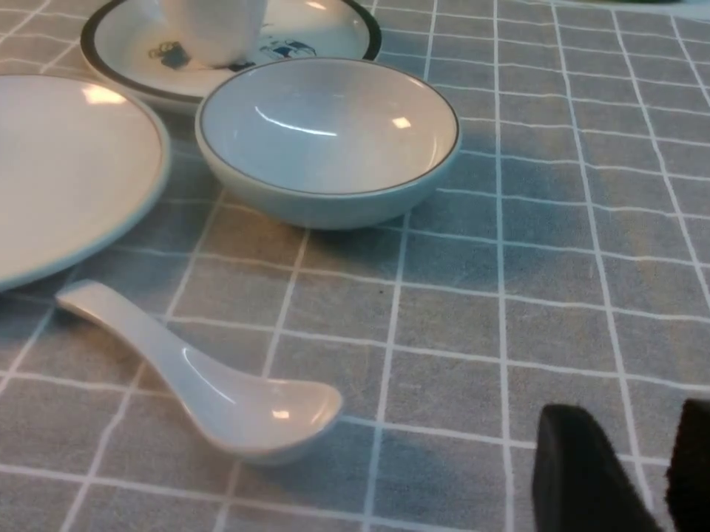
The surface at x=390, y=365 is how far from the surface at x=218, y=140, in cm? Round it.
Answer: Best guess: 14 cm.
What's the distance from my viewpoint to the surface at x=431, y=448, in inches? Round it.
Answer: Close to 10 in.
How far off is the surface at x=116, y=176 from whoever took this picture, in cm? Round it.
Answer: Roughly 35 cm.
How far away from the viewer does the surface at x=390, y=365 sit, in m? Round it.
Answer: Its depth is about 0.28 m.
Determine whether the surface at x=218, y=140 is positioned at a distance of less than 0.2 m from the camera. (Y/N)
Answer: N
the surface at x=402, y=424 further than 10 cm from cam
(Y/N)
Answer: Y
